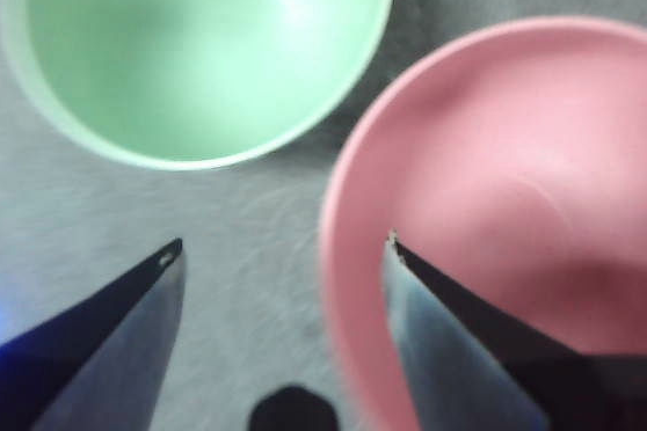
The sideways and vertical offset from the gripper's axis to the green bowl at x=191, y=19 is 48mm left and 38mm up.
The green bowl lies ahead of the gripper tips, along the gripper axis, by 162mm.
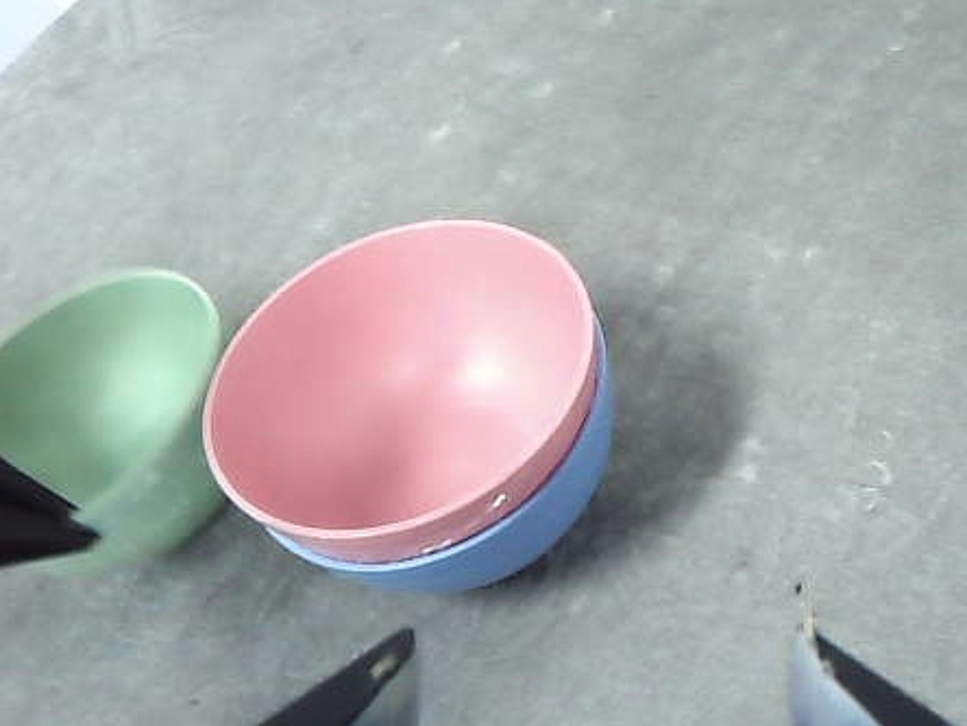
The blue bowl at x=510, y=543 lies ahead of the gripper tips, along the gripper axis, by 196mm.
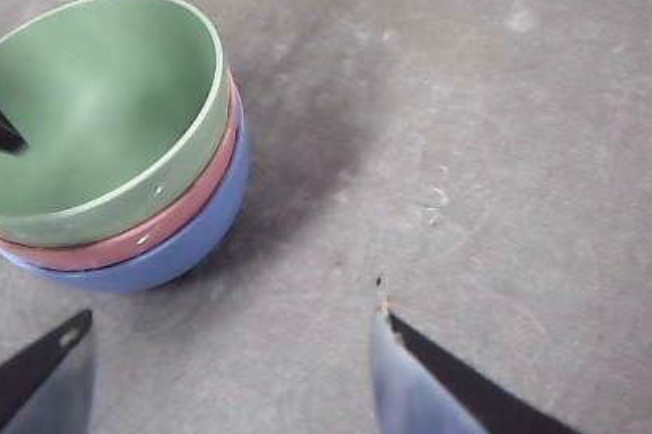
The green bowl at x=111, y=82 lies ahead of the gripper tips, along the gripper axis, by 298mm.
